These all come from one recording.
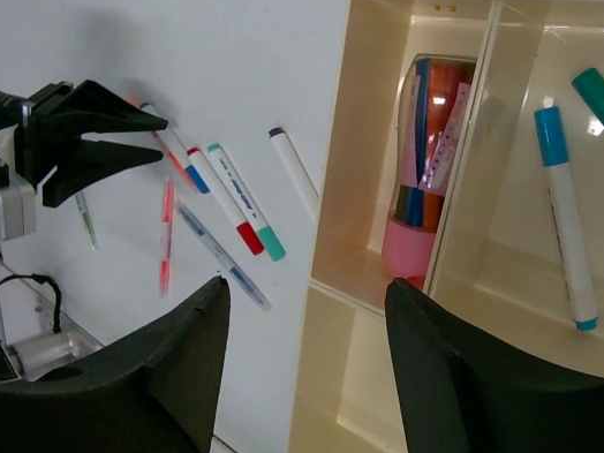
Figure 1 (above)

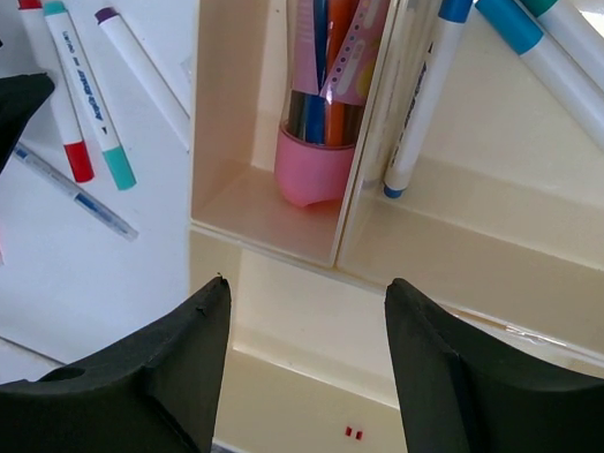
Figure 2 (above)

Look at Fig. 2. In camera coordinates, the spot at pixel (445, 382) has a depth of 82 mm.
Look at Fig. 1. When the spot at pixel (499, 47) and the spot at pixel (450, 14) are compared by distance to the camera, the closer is the spot at pixel (499, 47).
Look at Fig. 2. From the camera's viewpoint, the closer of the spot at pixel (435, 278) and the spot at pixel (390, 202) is the spot at pixel (435, 278).
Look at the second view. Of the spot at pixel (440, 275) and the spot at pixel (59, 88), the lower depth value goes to the spot at pixel (440, 275).
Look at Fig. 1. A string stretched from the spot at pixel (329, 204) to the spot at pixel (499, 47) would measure 120 mm.
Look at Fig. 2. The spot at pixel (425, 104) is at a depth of 215 mm.
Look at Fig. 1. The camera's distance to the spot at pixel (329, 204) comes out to 265 mm.
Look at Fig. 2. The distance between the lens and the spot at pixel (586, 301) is 209 mm.
